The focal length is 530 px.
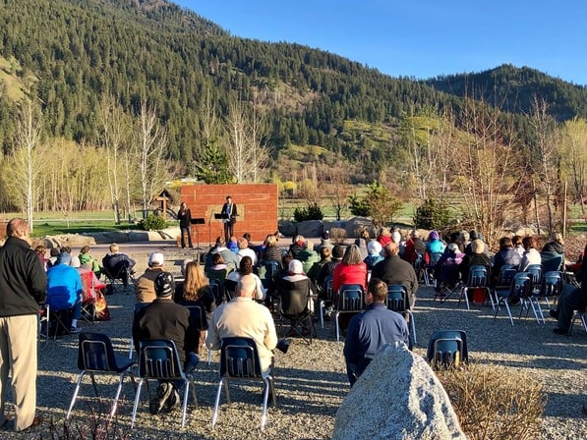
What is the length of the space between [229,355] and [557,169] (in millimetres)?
17933

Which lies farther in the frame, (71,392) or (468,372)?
(71,392)

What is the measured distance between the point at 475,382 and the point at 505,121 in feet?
52.8

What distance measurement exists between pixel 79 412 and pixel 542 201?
19913mm

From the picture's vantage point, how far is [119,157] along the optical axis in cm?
5291

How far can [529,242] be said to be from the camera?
9.23 meters

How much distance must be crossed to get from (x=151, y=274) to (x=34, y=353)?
2.56 m

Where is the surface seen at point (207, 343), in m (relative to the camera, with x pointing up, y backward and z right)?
(-1.14, -4.95, -0.79)

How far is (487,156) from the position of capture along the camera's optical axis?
16.4 metres

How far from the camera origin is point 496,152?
54.1ft

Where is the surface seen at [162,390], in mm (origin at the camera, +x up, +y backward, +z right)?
(-1553, -4911, -1187)

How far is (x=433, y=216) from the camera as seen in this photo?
21.7 metres

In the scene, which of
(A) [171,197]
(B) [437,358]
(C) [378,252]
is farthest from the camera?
(A) [171,197]

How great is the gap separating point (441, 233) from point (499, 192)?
311cm

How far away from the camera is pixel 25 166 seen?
3504 cm

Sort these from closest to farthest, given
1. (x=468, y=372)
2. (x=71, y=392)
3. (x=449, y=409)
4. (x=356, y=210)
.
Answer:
1. (x=449, y=409)
2. (x=468, y=372)
3. (x=71, y=392)
4. (x=356, y=210)

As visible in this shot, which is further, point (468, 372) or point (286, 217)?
point (286, 217)

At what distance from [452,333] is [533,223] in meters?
19.6

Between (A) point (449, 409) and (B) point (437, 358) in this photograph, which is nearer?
(A) point (449, 409)

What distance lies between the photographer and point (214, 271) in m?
8.58

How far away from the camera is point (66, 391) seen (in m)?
5.61

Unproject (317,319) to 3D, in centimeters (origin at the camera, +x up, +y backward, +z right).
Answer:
(-163, -869, 39)

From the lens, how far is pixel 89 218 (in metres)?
44.0
